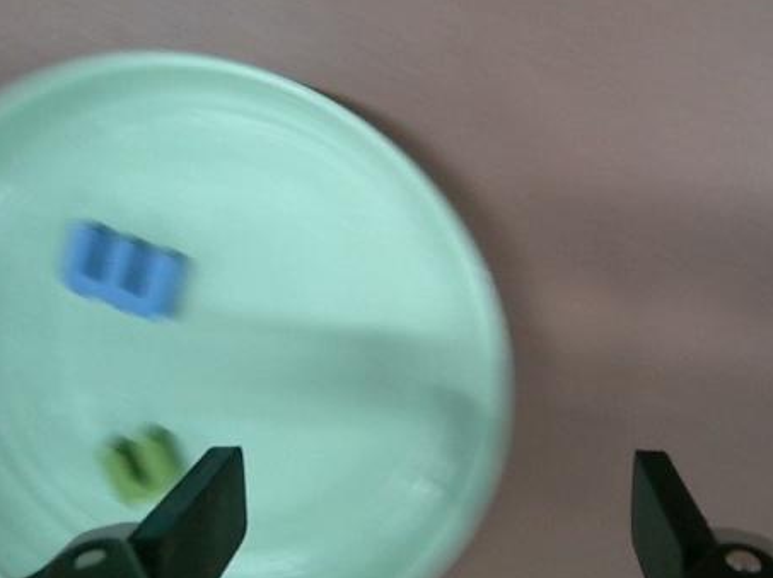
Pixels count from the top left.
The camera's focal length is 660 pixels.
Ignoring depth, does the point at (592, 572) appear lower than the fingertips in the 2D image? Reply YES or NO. YES.
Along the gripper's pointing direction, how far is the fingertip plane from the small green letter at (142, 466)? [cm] 6.4 centimeters forward.
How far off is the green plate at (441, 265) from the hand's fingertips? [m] The gap is 0.069 meters.
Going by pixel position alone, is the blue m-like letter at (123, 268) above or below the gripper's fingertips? The blue m-like letter at (123, 268) appears above the gripper's fingertips in the 2D image.
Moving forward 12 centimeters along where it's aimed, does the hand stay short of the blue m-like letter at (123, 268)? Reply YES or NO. NO
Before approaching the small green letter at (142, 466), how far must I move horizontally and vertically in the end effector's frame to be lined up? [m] The gripper should go 0.108 meters to the left and 0.024 meters down.
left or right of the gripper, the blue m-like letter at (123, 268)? That's left.
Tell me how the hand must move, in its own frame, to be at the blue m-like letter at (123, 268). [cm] In the gripper's own frame, the offset from the fingertips to the blue m-like letter at (123, 268) is 10.6 centimeters to the left, 4.8 centimeters up and 5.4 centimeters forward.
